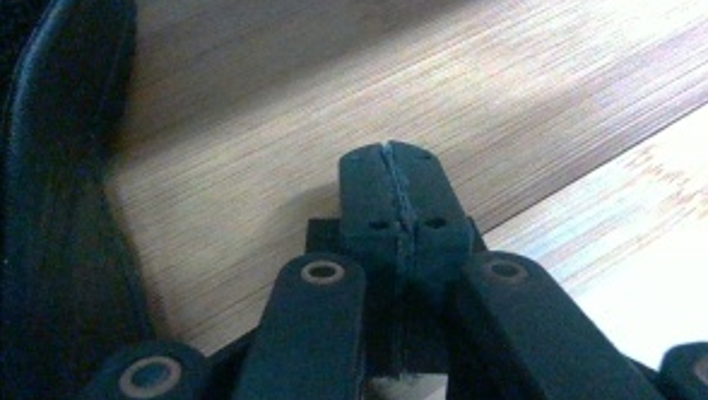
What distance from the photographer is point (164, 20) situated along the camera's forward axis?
15.4 cm

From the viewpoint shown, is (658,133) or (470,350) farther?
(658,133)

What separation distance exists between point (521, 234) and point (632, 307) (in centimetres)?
2.4

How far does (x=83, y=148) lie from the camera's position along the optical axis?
0.111 meters

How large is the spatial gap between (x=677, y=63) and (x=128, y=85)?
0.145m

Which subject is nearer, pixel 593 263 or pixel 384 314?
pixel 384 314

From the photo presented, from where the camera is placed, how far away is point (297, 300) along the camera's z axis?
0.067m

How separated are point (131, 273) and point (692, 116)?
0.130 m

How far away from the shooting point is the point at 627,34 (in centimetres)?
13.9

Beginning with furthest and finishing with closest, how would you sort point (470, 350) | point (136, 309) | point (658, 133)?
1. point (658, 133)
2. point (136, 309)
3. point (470, 350)

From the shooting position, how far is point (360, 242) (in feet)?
0.250

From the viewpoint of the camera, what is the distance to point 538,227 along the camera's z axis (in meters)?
0.113

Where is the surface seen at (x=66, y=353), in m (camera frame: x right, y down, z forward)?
(-0.050, 0.026, 0.090)

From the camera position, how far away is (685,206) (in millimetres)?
114

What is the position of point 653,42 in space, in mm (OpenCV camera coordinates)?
(79, -42, 138)

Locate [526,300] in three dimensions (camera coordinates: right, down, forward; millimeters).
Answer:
(21, 12, 66)

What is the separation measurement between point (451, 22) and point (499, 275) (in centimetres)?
9.5

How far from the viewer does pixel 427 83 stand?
13.5cm

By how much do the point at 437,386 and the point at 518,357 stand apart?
0.106ft

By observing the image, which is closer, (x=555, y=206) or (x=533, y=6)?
(x=555, y=206)

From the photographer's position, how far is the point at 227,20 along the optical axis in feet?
0.499

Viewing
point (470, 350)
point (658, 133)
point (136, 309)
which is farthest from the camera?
point (658, 133)

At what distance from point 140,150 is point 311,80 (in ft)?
0.157
